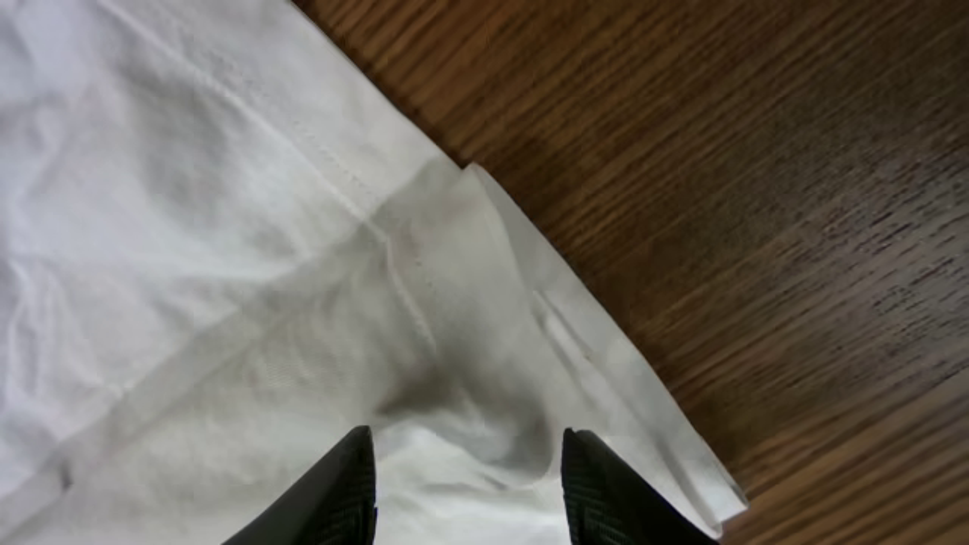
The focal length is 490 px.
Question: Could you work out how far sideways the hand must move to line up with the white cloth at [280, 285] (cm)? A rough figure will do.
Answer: Roughly 5 cm to the left.

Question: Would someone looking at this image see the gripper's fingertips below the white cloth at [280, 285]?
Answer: Yes.

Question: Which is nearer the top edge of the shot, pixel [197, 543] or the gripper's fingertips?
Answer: The gripper's fingertips are closer to the top edge than pixel [197, 543].

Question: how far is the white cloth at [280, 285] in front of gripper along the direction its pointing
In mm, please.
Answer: 38 mm from the fingertips.

